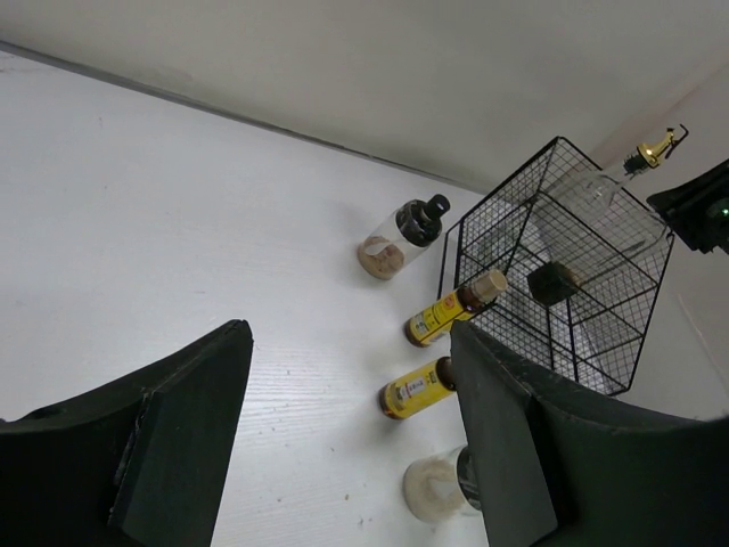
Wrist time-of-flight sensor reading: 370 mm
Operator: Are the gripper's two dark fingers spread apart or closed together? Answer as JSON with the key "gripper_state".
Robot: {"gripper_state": "spread apart"}
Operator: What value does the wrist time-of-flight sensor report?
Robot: 370 mm
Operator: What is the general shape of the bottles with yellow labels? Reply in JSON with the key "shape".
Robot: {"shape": "cylindrical"}
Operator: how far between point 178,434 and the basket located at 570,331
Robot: 823 millimetres
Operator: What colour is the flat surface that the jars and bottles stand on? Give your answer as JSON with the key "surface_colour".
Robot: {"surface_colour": "white"}
